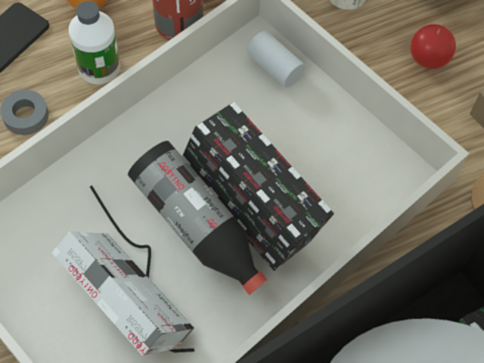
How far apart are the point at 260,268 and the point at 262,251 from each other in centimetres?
5.1

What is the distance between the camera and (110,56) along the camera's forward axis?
4.023ft

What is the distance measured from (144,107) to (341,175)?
29.8 cm

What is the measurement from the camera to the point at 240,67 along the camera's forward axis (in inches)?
50.55

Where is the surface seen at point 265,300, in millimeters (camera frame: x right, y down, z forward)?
(31, 153, 1117)

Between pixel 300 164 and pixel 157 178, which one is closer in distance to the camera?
pixel 157 178

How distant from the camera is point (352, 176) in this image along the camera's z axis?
1204mm

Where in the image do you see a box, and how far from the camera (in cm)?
(256, 184), 104.2 cm

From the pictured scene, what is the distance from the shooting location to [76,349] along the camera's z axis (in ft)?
3.55

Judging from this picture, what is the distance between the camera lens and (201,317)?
1104 mm

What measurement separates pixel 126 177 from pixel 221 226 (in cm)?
21.1

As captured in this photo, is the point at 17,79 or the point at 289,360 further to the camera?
the point at 17,79

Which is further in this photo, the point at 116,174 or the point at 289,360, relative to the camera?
the point at 116,174

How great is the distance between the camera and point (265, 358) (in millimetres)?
870

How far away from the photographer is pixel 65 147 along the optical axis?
1195 mm

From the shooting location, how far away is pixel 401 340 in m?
0.95

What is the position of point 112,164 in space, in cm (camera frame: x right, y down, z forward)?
(-18.0, -2.4, 120.3)

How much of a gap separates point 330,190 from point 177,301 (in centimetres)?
26.2
